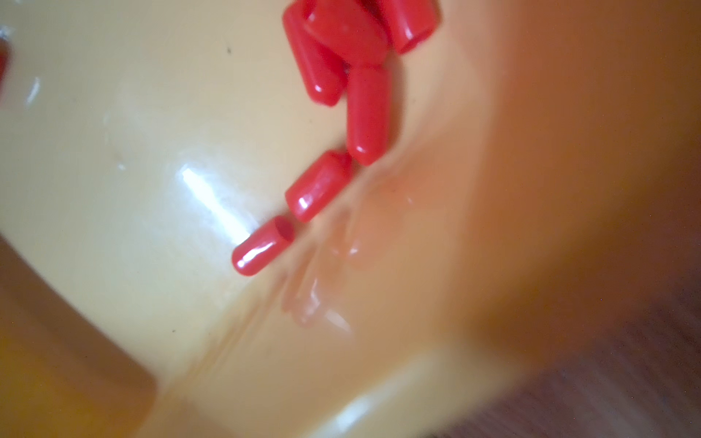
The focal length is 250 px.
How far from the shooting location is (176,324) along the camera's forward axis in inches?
4.33

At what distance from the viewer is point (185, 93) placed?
0.272 feet

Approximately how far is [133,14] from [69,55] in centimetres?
3.1

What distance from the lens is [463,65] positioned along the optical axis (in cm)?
6.9

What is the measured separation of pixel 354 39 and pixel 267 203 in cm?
5.4

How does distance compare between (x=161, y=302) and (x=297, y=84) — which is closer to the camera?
(x=297, y=84)

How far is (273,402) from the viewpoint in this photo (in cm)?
10.6

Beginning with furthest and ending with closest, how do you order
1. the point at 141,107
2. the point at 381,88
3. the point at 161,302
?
the point at 161,302 > the point at 141,107 > the point at 381,88

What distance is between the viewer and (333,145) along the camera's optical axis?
0.078 meters

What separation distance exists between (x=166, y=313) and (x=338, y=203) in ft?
0.307

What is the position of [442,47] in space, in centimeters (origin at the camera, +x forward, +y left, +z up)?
(6.8, -2.8, 4.3)

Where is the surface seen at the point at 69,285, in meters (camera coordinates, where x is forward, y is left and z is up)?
(0.117, 0.130, -0.032)

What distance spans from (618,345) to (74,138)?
20.4 cm

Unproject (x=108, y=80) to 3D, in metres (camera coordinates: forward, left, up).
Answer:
(0.086, 0.083, 0.044)

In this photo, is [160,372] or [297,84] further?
[160,372]

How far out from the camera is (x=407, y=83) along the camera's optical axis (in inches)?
2.74

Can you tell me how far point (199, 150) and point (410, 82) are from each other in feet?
0.241

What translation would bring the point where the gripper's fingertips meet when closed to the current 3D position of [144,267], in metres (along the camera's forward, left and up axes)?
(0.010, 0.085, 0.029)

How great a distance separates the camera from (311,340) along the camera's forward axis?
94 millimetres

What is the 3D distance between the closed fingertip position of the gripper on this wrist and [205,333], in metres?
0.063

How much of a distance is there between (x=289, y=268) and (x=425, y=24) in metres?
0.082

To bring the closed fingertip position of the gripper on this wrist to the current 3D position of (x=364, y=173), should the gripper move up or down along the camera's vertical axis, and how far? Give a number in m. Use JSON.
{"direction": "up", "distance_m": 0.062}

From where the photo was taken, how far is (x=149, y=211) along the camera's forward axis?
97 mm

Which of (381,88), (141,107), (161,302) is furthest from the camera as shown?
(161,302)

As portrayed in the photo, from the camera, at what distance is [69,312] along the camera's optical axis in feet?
0.397

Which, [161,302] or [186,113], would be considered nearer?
[186,113]

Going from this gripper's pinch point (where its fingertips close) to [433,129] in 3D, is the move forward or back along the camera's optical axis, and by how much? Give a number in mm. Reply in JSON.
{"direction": "back", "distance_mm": 24}
